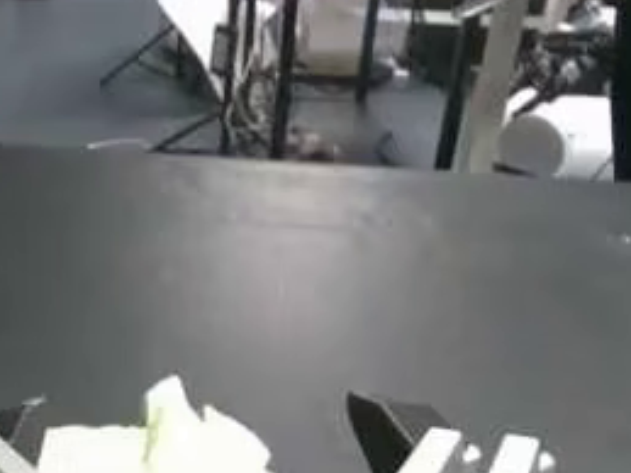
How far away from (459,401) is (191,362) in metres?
0.113

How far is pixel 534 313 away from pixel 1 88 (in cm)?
313.2

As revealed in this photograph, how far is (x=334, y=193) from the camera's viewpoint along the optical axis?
520 mm

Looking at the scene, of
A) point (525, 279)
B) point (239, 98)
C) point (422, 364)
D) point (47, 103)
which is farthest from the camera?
point (47, 103)

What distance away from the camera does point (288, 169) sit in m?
0.549

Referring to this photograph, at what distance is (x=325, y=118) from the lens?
3.154 m

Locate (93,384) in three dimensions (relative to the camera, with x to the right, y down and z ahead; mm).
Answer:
(-92, 62, 325)

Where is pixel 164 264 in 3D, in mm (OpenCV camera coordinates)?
(-80, 15, 417)

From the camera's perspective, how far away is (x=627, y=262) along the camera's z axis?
18.87 inches

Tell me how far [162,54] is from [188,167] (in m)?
3.416

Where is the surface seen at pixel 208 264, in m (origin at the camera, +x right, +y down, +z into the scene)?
(-0.058, 0.015, 0.423)

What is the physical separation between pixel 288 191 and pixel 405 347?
0.168 m

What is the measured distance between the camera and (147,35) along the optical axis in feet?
13.586

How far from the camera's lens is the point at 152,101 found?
10.444 feet

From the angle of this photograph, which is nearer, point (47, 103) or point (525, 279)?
point (525, 279)

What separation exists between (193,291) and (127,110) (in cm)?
276.8

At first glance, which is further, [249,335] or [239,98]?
[239,98]

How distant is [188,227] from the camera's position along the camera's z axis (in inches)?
17.97

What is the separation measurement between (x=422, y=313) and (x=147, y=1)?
4.855m

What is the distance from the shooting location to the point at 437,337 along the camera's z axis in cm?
38.9

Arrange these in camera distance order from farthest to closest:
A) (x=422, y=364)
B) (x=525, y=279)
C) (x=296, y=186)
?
(x=296, y=186), (x=525, y=279), (x=422, y=364)

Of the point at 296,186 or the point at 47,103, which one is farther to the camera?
the point at 47,103

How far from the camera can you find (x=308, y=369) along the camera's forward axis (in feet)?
1.163
